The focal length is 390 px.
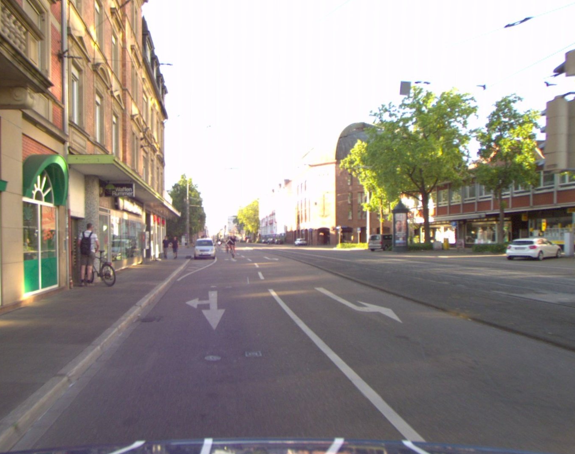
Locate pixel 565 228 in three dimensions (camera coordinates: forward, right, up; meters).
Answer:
(43.55, 25.54, -0.29)

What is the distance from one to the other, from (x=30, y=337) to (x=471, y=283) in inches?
527

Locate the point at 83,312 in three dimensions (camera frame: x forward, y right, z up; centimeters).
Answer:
(773, -453, -188)

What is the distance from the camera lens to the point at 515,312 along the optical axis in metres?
8.90

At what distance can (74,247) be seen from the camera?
1172 centimetres

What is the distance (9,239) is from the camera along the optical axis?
6920 millimetres

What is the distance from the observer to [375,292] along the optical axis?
38.1 ft

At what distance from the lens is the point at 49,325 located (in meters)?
6.33

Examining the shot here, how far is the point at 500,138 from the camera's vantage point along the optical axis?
122ft

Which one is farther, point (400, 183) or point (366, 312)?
point (400, 183)

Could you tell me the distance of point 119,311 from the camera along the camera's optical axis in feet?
26.3

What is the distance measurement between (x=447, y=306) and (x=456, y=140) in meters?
44.1

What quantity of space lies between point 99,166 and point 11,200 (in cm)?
352

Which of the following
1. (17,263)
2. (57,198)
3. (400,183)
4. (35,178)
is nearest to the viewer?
(17,263)

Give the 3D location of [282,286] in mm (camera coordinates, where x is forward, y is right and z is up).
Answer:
(13578, -326, -2091)

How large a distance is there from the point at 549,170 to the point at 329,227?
72002 mm

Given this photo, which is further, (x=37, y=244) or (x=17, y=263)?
(x=37, y=244)

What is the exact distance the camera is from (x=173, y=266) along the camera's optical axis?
2142 centimetres

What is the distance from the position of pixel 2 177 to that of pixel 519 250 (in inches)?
1178

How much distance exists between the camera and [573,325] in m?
7.93

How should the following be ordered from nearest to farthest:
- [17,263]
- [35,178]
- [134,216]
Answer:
[17,263] → [35,178] → [134,216]

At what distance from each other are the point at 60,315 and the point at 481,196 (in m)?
46.6

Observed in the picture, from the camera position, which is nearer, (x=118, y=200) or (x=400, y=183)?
(x=118, y=200)
